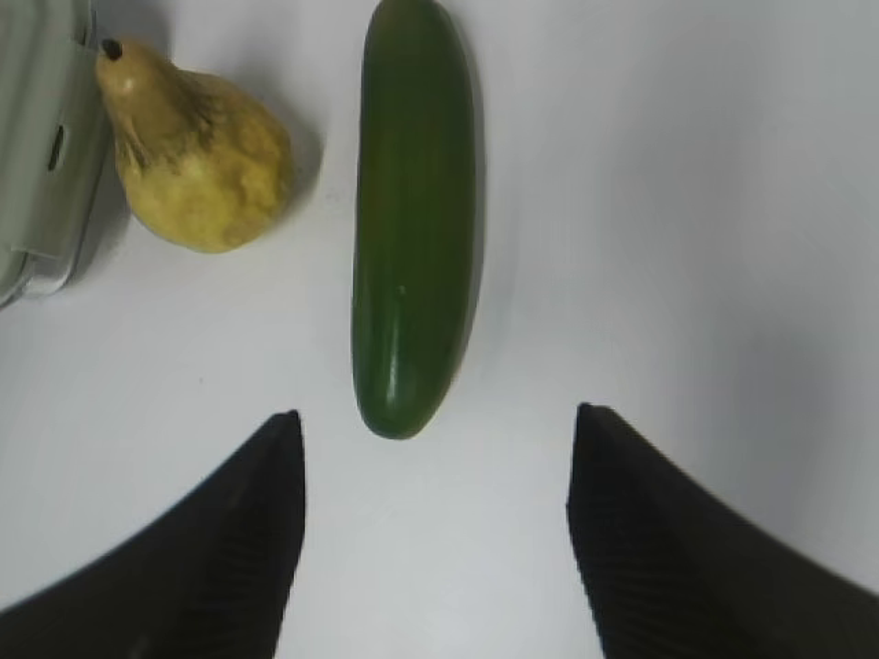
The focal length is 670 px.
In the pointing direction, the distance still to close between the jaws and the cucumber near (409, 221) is 14 cm.
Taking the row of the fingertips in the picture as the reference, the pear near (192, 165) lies above it.
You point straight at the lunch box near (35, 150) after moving 15 cm left and 2 cm up.
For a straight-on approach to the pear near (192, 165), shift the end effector 8 cm left and 2 cm up.
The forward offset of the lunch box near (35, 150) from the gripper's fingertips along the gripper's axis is 16 cm.
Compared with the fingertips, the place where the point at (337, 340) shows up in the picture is higher.
